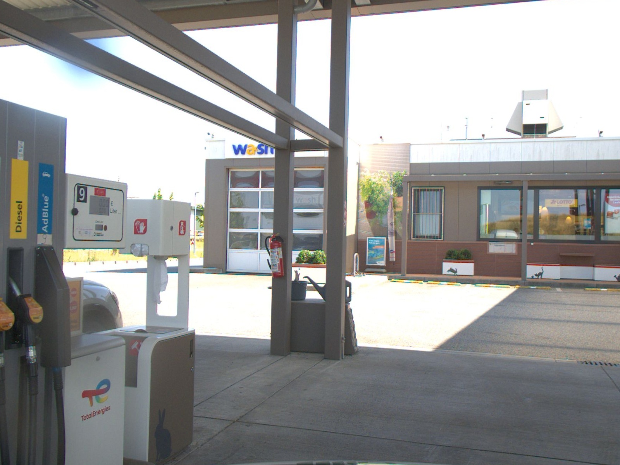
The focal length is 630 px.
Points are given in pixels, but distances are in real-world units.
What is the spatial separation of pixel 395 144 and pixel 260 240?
5.69 metres

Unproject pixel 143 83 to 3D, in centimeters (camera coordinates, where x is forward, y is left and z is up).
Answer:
(460, 123, 104)

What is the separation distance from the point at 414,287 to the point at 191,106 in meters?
12.9

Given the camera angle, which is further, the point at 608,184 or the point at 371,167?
the point at 371,167

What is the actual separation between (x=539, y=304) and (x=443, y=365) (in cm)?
743

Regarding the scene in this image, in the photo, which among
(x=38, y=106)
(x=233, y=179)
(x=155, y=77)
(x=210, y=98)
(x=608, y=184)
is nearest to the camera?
(x=38, y=106)

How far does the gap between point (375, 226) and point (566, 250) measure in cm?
631

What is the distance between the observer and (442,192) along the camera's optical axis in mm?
21396

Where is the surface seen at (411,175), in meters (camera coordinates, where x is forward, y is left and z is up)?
(20.17, -3.27, 1.76)

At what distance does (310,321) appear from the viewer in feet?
26.1

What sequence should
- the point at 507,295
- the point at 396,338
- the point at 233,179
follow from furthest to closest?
1. the point at 233,179
2. the point at 507,295
3. the point at 396,338

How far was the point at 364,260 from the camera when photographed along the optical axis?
22.2 meters

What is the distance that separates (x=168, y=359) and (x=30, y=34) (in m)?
2.01

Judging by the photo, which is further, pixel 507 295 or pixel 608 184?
pixel 608 184

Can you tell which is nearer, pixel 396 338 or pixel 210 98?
pixel 210 98

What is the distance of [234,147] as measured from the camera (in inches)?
857

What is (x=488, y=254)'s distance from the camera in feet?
68.4

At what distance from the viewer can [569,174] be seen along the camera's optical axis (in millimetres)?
18683

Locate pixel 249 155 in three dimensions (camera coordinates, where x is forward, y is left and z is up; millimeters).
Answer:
(21633, 2086, 2551)

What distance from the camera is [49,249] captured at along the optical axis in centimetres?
277

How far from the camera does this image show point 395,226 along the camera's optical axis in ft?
71.3

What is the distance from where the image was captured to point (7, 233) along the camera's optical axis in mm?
2664

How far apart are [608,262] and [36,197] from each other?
20.1 meters
